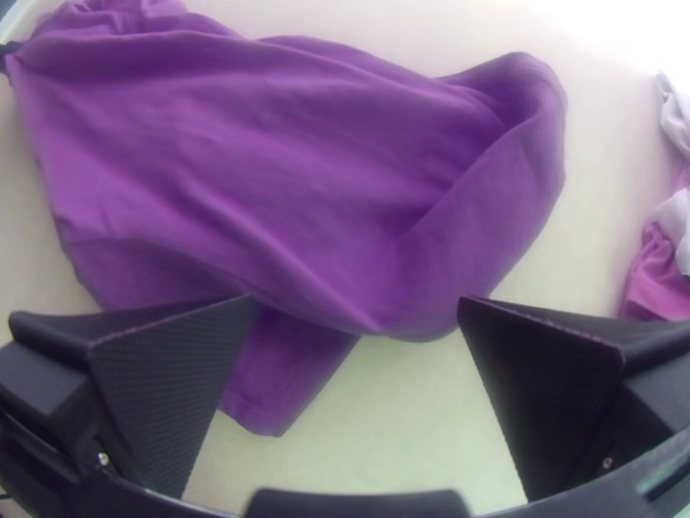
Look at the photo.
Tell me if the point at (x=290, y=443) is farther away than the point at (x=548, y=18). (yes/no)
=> no
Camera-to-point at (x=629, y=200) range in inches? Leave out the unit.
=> 7.1
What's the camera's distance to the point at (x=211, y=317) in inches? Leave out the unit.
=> 3.2
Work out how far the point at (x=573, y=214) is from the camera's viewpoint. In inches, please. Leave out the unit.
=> 7.2
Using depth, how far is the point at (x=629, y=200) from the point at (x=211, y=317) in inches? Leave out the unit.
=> 11.0
